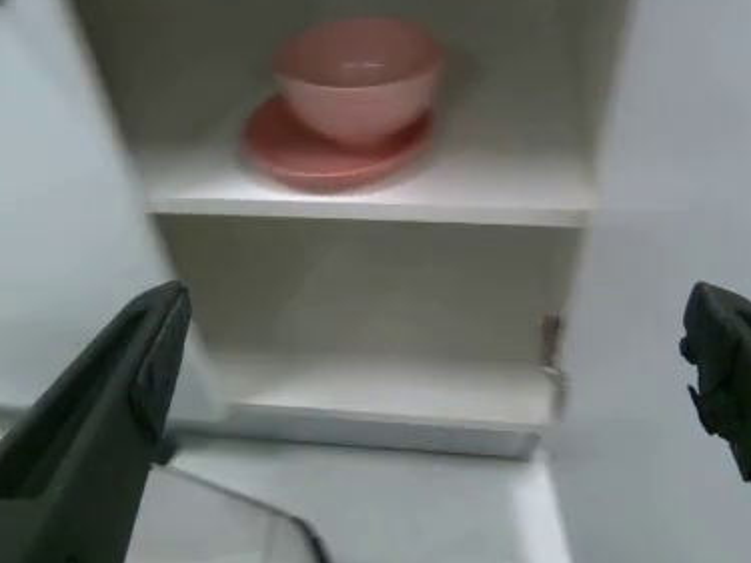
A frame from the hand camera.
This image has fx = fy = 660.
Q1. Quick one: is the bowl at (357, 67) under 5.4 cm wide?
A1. No.

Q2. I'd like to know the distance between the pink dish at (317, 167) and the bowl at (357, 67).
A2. Around 12.5 cm.

